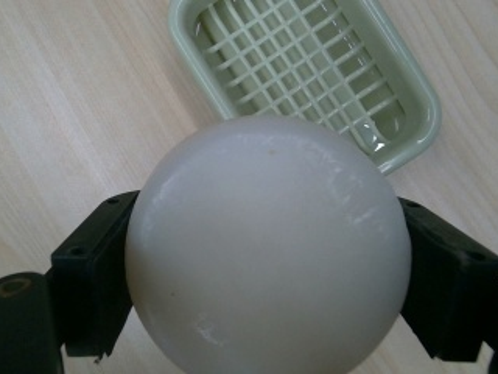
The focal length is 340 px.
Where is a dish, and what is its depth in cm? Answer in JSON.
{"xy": [307, 74], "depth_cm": 16.8}
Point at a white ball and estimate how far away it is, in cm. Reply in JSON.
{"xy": [268, 250], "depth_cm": 7.0}
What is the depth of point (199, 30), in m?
0.17
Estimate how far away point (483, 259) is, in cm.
6.6
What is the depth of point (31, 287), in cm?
6.4
